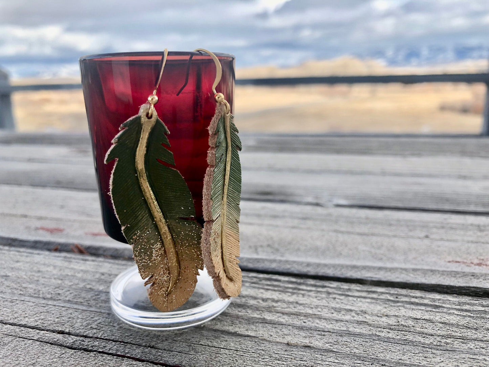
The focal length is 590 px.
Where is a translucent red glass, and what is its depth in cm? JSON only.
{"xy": [176, 112], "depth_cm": 20.7}
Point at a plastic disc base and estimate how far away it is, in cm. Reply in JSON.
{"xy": [154, 318], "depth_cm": 21.3}
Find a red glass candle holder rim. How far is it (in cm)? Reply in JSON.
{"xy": [153, 55], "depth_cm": 19.9}
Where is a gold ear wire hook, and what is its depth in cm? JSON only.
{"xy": [153, 95], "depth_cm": 19.8}
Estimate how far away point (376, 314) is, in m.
0.221
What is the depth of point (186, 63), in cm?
20.2
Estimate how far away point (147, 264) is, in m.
0.206
